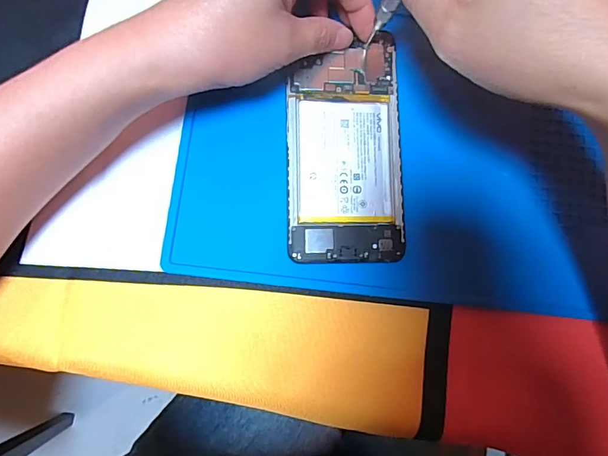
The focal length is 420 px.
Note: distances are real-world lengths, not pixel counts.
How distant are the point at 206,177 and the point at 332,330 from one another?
12.2 cm

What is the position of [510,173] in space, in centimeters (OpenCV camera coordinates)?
(13.5, -3.6, 26.7)

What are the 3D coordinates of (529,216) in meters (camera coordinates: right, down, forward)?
(0.145, -0.007, 0.262)

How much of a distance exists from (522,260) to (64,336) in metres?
0.278

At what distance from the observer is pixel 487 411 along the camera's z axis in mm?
248

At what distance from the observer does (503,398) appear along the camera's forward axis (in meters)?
0.250

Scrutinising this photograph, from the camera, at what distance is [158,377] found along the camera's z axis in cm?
25.1

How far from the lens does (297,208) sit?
254mm

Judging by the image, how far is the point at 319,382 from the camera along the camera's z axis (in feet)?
0.811

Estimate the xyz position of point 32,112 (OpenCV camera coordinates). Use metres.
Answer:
(-0.121, -0.052, 0.195)

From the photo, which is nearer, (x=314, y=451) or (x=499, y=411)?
(x=499, y=411)

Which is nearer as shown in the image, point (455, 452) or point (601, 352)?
point (601, 352)

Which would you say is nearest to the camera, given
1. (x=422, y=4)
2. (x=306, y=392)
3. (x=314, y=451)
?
(x=422, y=4)

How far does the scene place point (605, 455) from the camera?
0.251 metres

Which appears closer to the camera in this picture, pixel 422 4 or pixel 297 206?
pixel 422 4

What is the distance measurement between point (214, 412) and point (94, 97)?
1.045 ft

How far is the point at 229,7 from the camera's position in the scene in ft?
0.659

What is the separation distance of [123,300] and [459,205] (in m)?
0.215

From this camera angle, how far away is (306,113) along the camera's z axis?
0.261 metres

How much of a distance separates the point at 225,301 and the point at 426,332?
0.406 ft

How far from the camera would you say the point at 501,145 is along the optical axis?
0.890ft

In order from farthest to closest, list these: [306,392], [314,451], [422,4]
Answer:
[314,451] > [306,392] > [422,4]
